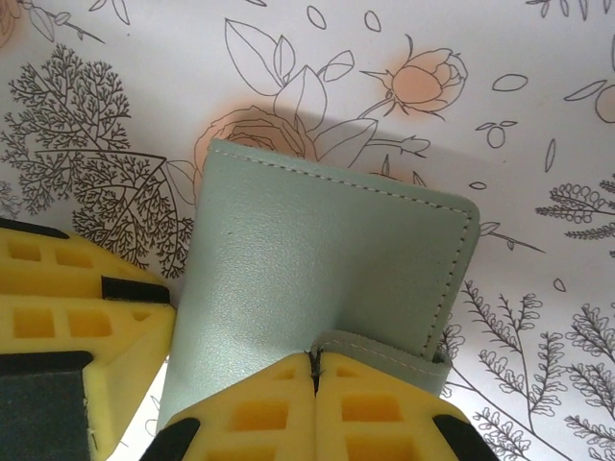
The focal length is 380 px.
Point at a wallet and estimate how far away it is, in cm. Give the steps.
Position in the image: (317, 256)
Edge pixels: (184, 282), (440, 335)
Apparent size = sqrt((440 - 184)^2 + (335 - 282)^2) = 261 px
Real size ≈ 7.3 cm
Distance = focal length * real size / apparent size = 380 * 7.3 / 261 = 10.6 cm
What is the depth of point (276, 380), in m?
0.076
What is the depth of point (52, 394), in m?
0.076
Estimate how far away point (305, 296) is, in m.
0.100
